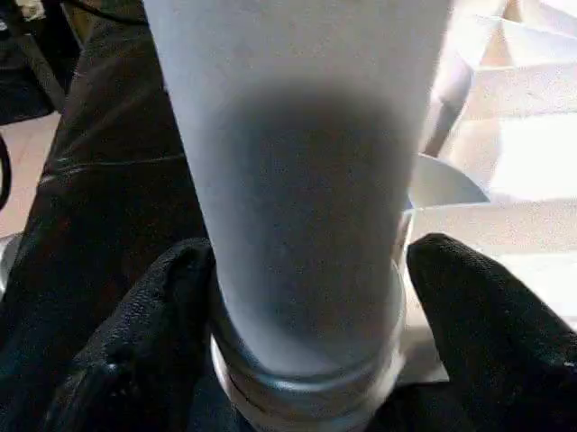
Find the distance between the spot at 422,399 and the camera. 16.0 cm or so.
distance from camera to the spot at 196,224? About 24.5 cm.
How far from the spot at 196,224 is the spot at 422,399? Approximately 17.0 cm.
